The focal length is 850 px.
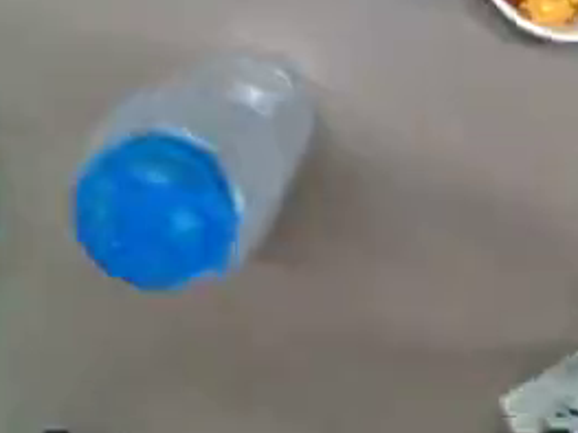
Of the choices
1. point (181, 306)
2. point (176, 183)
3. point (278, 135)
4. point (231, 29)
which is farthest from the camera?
point (181, 306)

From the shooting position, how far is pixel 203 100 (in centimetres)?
41.3

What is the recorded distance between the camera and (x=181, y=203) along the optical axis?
33.5 cm

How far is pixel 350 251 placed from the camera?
0.594 metres

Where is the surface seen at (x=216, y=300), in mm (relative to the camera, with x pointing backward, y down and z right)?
(-615, 59, -50)

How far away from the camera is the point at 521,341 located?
0.599 m

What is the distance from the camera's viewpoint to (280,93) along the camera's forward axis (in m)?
0.507

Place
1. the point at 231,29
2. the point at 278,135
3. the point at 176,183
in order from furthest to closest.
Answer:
1. the point at 231,29
2. the point at 278,135
3. the point at 176,183

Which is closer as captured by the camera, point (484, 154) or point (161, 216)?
point (161, 216)

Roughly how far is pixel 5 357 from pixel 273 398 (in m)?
0.199

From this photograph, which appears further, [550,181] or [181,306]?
[181,306]

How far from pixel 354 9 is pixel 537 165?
16.1 cm

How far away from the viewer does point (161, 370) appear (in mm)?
635

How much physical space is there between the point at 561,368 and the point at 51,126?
1.294 ft

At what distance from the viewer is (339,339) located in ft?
2.012

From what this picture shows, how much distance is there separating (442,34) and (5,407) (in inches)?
16.55

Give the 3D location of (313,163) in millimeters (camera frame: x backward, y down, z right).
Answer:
(-579, -36, 17)

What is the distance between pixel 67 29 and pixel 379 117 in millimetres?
215

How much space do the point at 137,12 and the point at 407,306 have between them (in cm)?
27.2

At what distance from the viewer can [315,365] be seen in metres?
0.621

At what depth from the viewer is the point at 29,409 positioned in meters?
0.656

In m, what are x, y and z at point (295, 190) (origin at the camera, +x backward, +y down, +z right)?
(-0.585, -0.018, 0.005)
